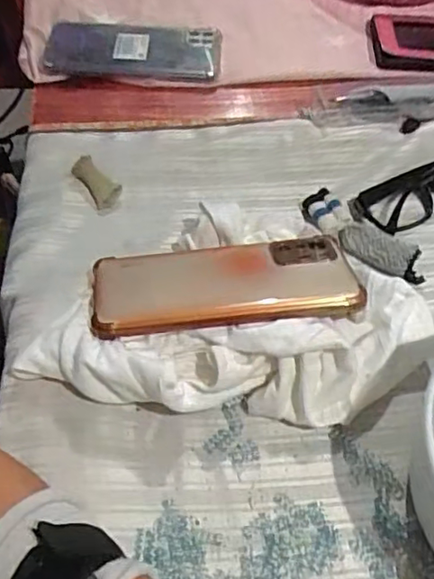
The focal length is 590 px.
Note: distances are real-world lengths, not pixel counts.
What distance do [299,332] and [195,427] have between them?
83 millimetres

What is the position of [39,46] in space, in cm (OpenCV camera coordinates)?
(-17.4, -23.7, 58.4)

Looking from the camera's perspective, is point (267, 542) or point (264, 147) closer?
point (267, 542)

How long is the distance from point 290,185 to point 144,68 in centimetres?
19.6

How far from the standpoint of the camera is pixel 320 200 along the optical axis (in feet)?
1.50

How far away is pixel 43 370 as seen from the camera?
34.2 centimetres

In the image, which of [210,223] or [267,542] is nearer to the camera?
[267,542]

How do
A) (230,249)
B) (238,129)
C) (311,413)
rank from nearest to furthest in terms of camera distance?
1. (311,413)
2. (230,249)
3. (238,129)

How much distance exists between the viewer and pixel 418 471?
0.34 metres

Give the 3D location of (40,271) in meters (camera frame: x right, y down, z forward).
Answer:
(-0.126, -0.013, 0.418)

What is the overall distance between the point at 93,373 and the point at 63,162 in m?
0.22

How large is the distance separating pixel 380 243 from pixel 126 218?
187mm

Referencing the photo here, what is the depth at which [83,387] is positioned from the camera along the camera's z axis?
33.7cm

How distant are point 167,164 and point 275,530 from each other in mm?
297

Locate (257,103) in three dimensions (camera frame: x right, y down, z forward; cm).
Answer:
(3.6, -16.9, 55.3)

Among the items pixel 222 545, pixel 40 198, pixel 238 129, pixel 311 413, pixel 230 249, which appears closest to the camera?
pixel 222 545

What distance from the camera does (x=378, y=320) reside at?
367 millimetres

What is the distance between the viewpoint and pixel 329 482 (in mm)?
335

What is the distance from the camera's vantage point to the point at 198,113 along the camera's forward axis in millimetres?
551

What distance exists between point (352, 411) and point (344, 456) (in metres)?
0.03

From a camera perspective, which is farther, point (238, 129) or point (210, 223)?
point (238, 129)

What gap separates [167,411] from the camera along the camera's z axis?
0.36m

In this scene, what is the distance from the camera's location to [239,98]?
1.819ft
